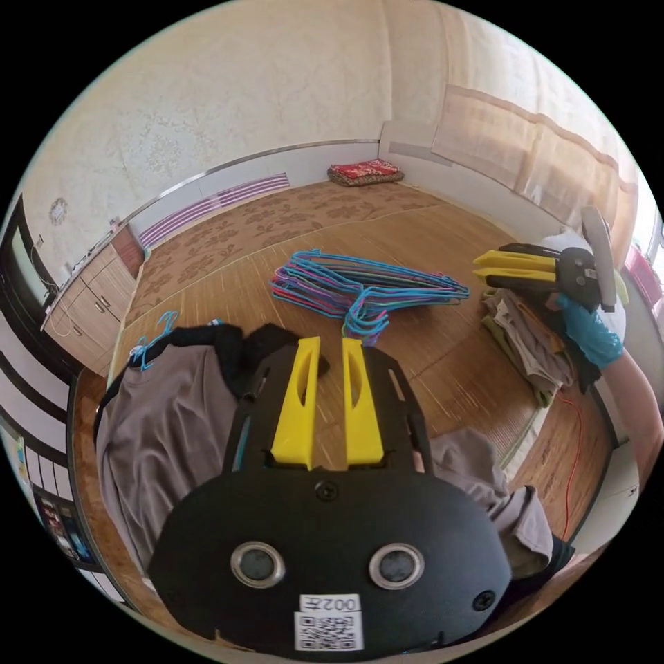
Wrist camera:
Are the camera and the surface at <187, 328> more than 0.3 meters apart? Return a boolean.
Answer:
True
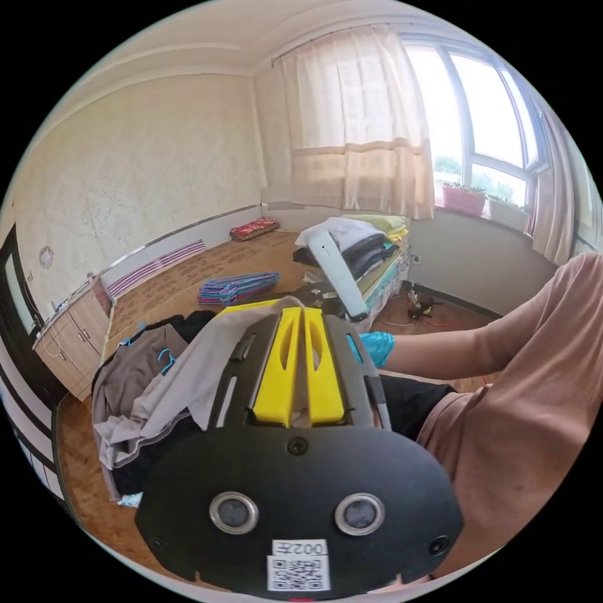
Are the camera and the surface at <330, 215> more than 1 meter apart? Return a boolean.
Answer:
True
